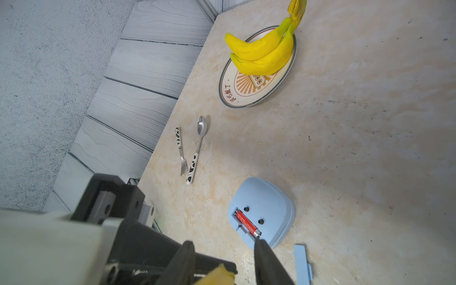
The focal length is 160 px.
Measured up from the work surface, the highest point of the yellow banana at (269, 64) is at 5 centimeters.
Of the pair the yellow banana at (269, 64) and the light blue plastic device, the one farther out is the yellow banana.
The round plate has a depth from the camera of 39 centimeters.
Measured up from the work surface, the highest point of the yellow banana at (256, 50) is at 8 centimeters.
